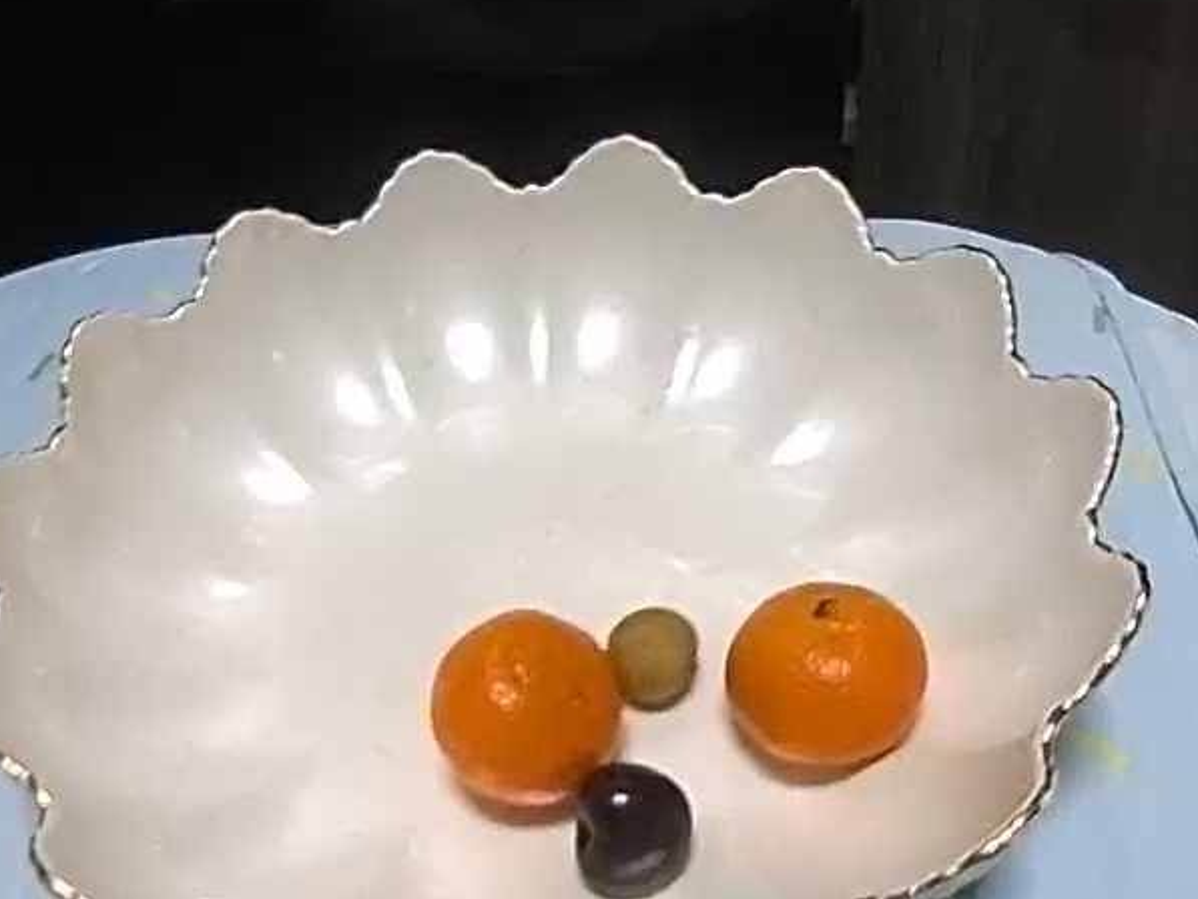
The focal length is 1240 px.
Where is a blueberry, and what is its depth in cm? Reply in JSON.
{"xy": [631, 833], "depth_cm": 26.3}
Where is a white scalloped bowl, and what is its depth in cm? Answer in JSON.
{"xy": [609, 390], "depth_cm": 38.0}
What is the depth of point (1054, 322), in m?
0.406
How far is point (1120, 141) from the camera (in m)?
0.603
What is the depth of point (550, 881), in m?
0.277
